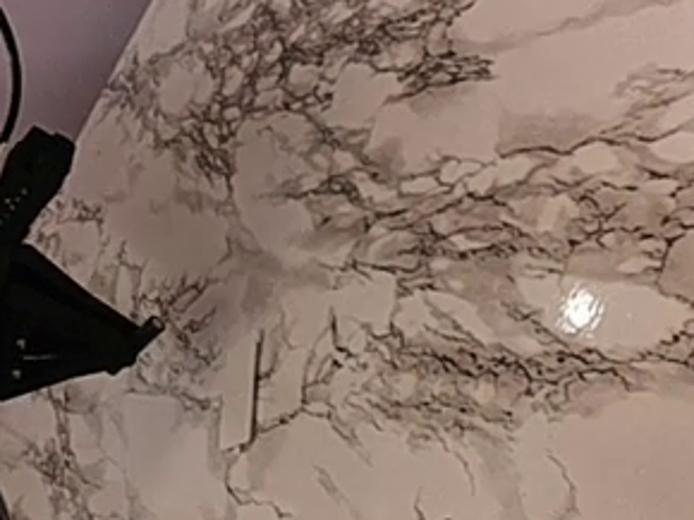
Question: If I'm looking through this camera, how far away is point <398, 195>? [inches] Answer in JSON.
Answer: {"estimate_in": 15.3}

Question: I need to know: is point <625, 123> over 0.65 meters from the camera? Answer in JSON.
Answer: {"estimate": false}

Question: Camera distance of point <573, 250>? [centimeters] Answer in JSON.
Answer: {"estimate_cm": 29.9}

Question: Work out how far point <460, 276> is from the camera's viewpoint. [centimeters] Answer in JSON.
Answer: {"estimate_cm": 33.7}

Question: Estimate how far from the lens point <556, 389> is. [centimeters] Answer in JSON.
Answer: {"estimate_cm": 28.1}

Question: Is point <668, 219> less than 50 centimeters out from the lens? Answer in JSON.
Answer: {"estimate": true}

